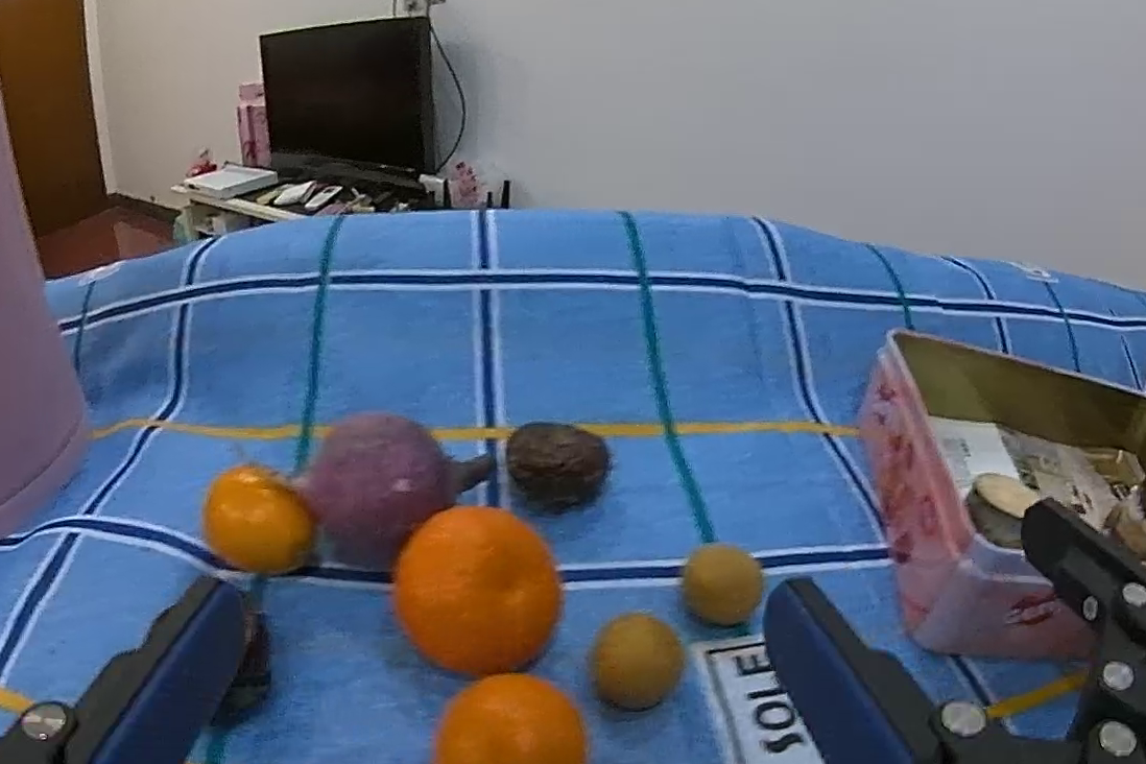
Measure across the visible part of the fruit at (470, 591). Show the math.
Actual size ≈ 4.6 cm
Edge pixels: (392, 591), (563, 591)
Size in pixels = 563 - 392 = 171 px
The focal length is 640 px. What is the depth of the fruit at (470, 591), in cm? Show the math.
Depth = focal length * actual size / size in pixels = 640 * 4.6 / 171 = 17.2 cm
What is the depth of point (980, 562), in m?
0.147
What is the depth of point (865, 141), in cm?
104.9
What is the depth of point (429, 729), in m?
0.155
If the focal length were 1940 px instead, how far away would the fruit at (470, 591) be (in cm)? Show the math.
Depth = focal length * actual size / size in pixels = 1940 * 4.6 / 171 = 52.2 cm
